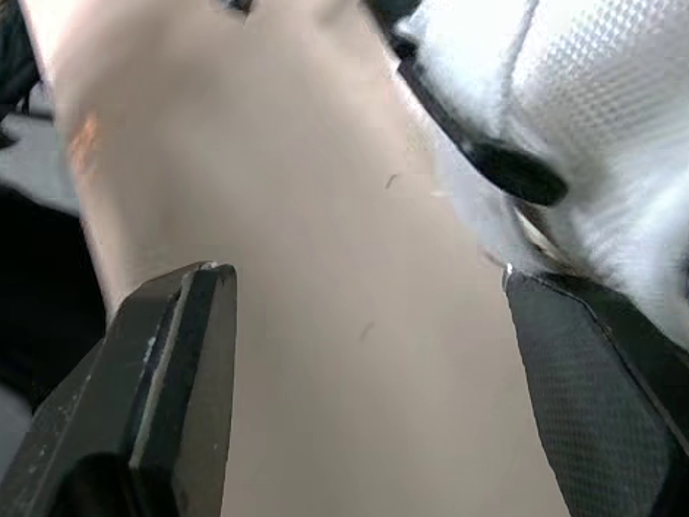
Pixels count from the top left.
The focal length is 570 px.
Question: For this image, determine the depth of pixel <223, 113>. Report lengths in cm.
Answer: I'd say 22.1 cm.

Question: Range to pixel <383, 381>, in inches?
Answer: Looks like 5.8 in.

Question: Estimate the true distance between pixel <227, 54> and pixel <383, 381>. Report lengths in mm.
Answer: 152 mm or so.

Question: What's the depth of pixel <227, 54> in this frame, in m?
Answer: I'd say 0.229 m.

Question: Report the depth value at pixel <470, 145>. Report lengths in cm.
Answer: 7.7 cm, roughly.

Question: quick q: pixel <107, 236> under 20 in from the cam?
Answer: yes

